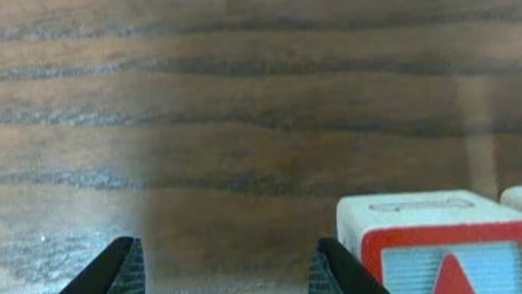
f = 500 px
the block @ (x=453, y=249) horizontal side vs hand: Right.
Image up/down needed from the gripper axis for the block @ (x=453, y=249): Up.
